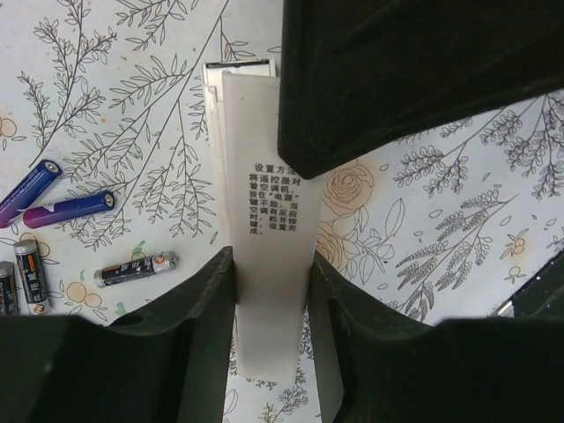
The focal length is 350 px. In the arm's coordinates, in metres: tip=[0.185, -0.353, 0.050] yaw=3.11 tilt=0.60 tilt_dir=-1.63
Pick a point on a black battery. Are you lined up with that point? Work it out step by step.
Black battery: pixel (33, 281)
Where the gripper would land if lowered straight down: (271, 256)
Offset right in the picture ≈ -0.124 m
Offset up in the picture ≈ -0.025 m
Picture right, in the arm's axes = (cos(yaw), sin(yaw)) = (cos(3.11), sin(3.11)) = (-1.000, 0.032)
Picture up, in the arm's axes = (-sin(yaw), cos(yaw)) = (-0.032, -1.000)
Move = offset right × picture right + offset up × picture up = -0.124 × (-1.000, 0.032) + (-0.025) × (-0.032, -1.000) = (0.125, 0.021) m
New position = tip + move = (0.185, -0.353) + (0.125, 0.021) = (0.310, -0.332) m
Distance to move = √(0.125² + 0.021²) = 0.127 m
Lined up (within 0.02 m)? 0.127 ≥ 0.02, so no
